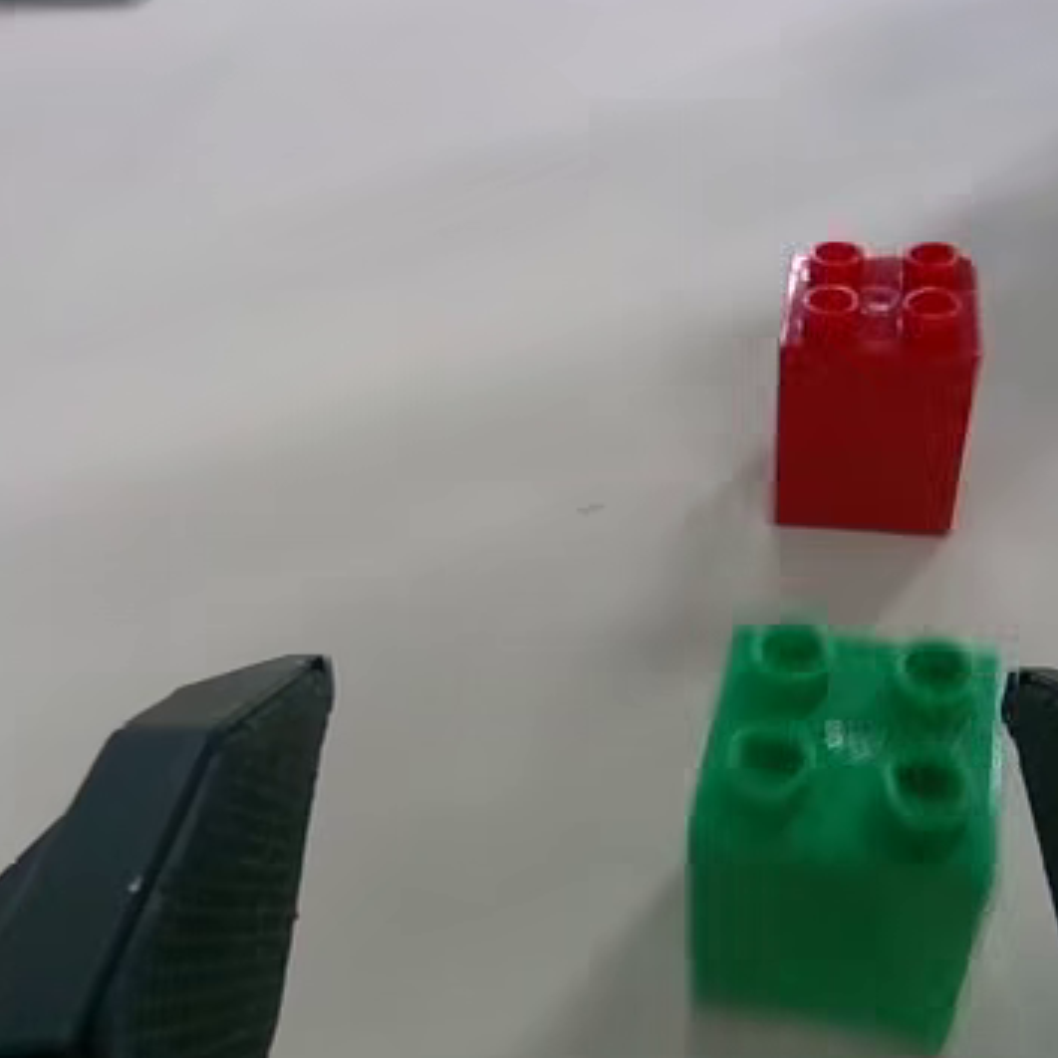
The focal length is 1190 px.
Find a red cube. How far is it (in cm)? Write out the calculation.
Position in the image: (880, 390)
Edge pixels: (867, 530), (887, 256)
Size in the image = √((887 − 867)² + (530 − 256)²) = 275 px
Real size ≈ 4.7 cm
Depth = focal length × real size ÷ size in the image = 1190 × 4.7 ÷ 275 = 20.3 cm
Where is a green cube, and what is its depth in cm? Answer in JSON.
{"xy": [844, 865], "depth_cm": 12.1}
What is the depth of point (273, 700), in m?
0.088
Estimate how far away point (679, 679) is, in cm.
18.7
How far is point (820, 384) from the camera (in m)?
0.192
